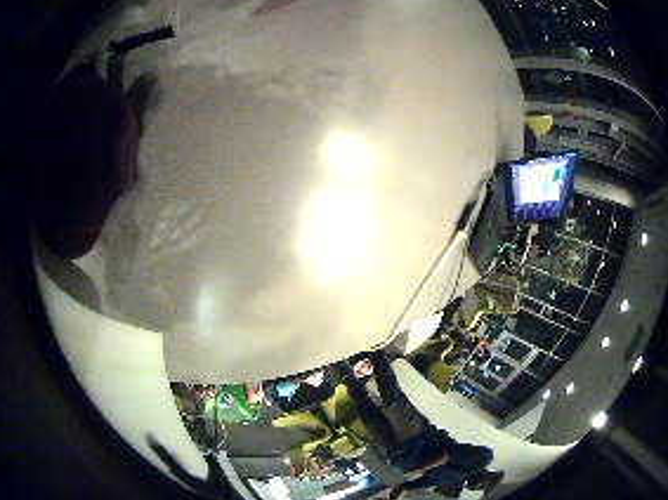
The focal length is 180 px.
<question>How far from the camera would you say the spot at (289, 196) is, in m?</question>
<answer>0.127m</answer>
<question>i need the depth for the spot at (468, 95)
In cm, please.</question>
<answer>16.8cm</answer>
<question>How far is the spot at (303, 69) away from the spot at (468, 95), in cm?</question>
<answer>29.0cm</answer>
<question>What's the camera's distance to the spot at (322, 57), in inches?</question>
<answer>3.3in</answer>
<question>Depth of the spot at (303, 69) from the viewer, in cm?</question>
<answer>8.5cm</answer>
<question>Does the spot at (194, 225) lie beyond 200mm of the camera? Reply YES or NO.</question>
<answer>NO</answer>
